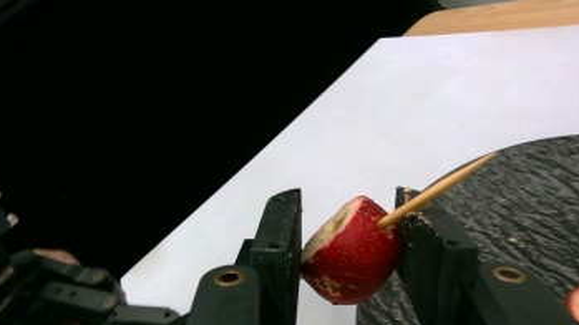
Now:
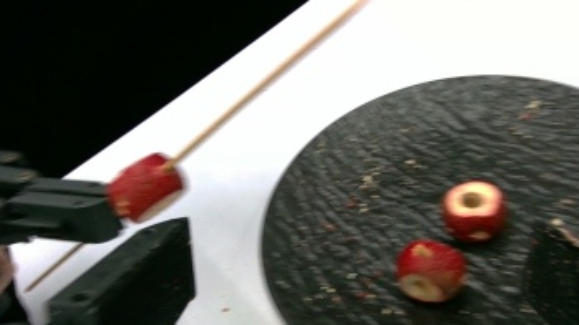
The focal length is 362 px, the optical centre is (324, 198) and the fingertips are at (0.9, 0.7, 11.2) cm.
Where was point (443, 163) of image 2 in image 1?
[554, 243]
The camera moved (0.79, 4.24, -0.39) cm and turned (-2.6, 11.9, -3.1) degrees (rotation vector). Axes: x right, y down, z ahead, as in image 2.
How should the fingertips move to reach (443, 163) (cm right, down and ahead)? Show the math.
Match in image 1: (554, 243)
Lens distortion: small
With the camera's turn undone = (554, 243) rotated by (2.6, -11.9, 3.1) degrees = (457, 232)
Disparity in y = 232 - 163 = 69 px
Pixels from centre = 232 - 198 = 34 px
Depth = (focal length × move down - pixels from centre × move ahead) / disparity = (362 × 4.24 - 34 × (-0.39)) / 69 = (1534.88 - (-13.26)) / 69 = 1548.14 / 69 = 22.4 cm
Right of the camera = (x - centre x) × depth / focal length = (443 - 324) × 22.4 / 362 = 7.4 cm
Down from the camera = (y - centre y) × depth / focal length = (163 - 198) × 22.4 / 362 = -2.2 cm
Offset = (right, down, depth) - fingertips = (7.4, -2.2, 22.4) - (0.9, 0.7, 11.2) = (6.5, -2.9, 11.2) cm
If I closed now, would that point be between the fingertips? no
